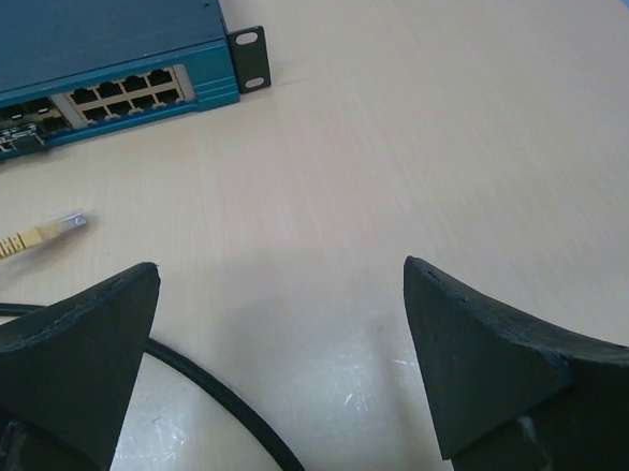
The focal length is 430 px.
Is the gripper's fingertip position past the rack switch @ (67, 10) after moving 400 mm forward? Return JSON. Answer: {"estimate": true}
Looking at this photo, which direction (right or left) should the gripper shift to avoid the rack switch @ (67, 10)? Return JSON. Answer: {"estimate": "right"}
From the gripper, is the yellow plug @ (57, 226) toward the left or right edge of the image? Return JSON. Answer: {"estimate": "left"}
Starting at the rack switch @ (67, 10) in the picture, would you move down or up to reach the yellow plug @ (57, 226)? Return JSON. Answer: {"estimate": "down"}
